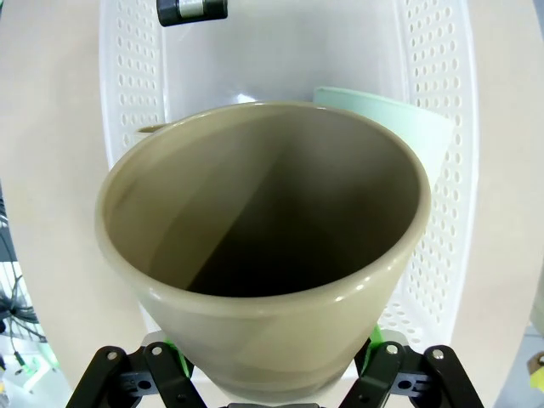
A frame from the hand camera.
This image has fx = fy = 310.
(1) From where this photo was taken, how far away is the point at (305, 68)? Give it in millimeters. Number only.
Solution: 213
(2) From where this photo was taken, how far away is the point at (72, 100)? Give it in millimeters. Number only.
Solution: 213
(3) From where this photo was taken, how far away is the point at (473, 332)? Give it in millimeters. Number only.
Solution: 276
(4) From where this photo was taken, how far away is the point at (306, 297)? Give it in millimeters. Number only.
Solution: 53
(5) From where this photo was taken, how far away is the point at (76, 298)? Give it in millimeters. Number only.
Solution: 258
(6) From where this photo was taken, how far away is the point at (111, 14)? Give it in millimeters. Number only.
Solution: 127
